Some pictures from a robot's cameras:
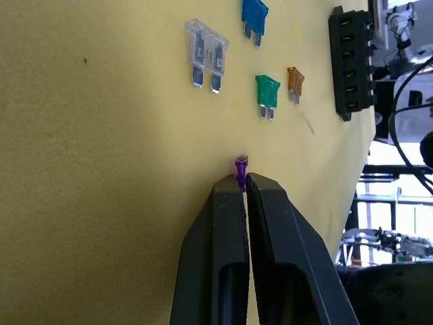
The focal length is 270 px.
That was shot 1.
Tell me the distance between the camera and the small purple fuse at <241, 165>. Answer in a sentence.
In camera coordinates, the small purple fuse at <241, 165> has a depth of 0.104m.
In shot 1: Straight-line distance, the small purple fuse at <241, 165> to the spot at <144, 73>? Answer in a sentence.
The spot at <144, 73> lies at a distance from the small purple fuse at <241, 165> of about 0.050m.
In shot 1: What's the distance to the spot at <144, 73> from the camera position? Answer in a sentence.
Looking through the camera, the spot at <144, 73> is about 0.072m away.
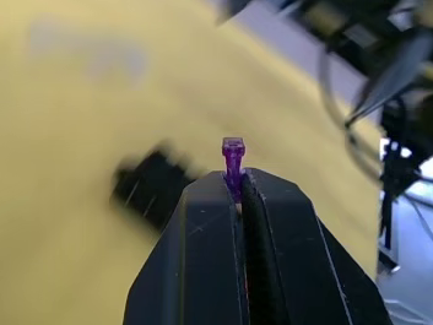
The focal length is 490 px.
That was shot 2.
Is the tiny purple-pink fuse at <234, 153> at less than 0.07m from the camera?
no
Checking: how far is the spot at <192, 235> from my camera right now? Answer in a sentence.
The picture puts the spot at <192, 235> at a depth of 0.069m.
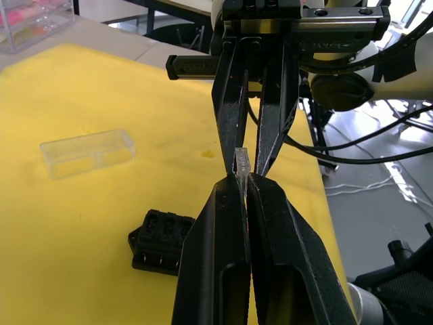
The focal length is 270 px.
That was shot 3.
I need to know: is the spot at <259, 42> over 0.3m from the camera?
no
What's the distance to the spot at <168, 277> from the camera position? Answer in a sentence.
From where the picture was taken, the spot at <168, 277> is about 0.225m away.
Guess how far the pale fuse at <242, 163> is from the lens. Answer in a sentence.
The distance from the camera to the pale fuse at <242, 163> is 0.094m.
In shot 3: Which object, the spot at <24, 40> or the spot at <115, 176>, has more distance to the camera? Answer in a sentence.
In terms of distance to the camera, between the spot at <24, 40> and the spot at <115, 176> the larger belongs to the spot at <24, 40>.
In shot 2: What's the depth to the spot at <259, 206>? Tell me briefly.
The spot at <259, 206> is at a depth of 0.078m.
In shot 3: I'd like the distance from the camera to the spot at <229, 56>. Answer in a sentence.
The picture puts the spot at <229, 56> at a depth of 0.130m.
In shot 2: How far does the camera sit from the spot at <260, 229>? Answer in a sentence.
The distance between the lens and the spot at <260, 229> is 0.074m.
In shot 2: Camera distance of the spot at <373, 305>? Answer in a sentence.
The camera sees the spot at <373, 305> at a depth of 0.064m.
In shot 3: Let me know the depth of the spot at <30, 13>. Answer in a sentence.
From the look of it, the spot at <30, 13> is 0.507m from the camera.
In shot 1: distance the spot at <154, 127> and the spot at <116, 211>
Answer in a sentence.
The real-world distance between the spot at <154, 127> and the spot at <116, 211> is approximately 0.024m.
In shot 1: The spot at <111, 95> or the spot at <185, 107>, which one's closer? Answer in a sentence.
Between the spot at <185, 107> and the spot at <111, 95>, the one closer to the camera is the spot at <111, 95>.
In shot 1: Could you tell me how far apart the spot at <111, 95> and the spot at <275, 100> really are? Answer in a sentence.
The vector from the spot at <111, 95> to the spot at <275, 100> has a length of 0.093m.
